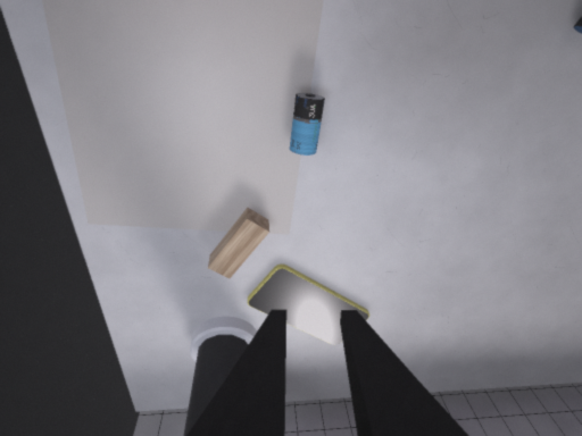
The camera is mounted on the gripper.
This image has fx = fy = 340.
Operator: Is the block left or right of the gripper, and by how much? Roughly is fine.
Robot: 6 cm left
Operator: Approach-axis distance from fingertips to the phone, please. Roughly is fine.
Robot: 24 cm
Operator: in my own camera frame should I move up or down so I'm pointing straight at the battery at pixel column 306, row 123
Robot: up
